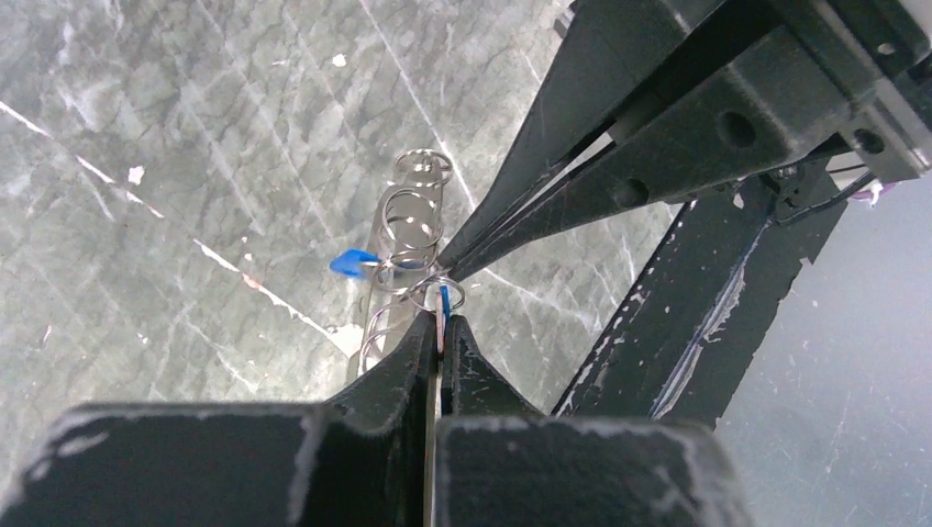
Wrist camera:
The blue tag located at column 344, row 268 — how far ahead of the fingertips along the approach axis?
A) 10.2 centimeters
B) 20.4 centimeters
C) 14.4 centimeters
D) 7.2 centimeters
D)
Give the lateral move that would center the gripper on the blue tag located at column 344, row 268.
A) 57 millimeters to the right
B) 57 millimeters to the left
B)
